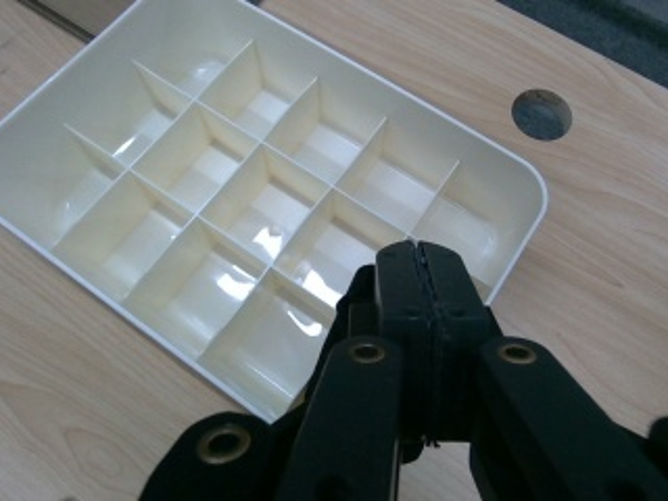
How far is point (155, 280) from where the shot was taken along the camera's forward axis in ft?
0.95

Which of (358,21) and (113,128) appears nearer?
(113,128)

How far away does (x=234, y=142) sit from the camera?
1.093ft

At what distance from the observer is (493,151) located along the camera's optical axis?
0.867ft

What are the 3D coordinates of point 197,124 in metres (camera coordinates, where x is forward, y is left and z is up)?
(0.330, 0.096, 0.089)

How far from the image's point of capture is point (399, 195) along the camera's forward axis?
1.104 feet

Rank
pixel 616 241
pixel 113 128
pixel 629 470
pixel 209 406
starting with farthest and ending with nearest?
pixel 113 128 > pixel 616 241 > pixel 209 406 > pixel 629 470

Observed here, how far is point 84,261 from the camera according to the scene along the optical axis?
0.31 metres

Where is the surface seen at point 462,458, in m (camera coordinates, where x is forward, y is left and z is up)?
(0.276, -0.081, -0.130)

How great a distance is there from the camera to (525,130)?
0.36 m

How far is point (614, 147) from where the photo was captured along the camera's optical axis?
344mm

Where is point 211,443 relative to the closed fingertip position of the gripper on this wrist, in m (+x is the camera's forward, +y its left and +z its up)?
(-0.052, 0.034, -0.016)

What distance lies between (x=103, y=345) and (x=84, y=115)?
0.15 m

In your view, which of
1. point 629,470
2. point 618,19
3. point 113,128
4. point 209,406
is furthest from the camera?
point 618,19

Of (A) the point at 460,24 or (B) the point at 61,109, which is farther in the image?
(A) the point at 460,24

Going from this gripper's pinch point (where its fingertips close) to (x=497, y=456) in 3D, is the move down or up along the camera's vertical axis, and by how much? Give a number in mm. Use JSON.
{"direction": "down", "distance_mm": 23}

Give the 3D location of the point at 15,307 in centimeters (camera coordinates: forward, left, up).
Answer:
(32.5, 21.5, -3.9)

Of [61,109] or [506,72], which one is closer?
[61,109]

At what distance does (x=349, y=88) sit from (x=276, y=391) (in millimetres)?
205

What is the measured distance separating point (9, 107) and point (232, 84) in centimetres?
18.8

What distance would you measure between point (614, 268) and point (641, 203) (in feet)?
0.20

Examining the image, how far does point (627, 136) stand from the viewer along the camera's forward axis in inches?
13.64

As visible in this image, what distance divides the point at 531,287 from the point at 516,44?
0.22 m

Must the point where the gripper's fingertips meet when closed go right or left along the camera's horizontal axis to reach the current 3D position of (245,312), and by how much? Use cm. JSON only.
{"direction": "left", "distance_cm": 7.2}

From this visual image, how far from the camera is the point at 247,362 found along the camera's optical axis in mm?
302

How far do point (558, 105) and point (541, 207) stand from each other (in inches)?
6.78

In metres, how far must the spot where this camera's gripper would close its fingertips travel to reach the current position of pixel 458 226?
0.23
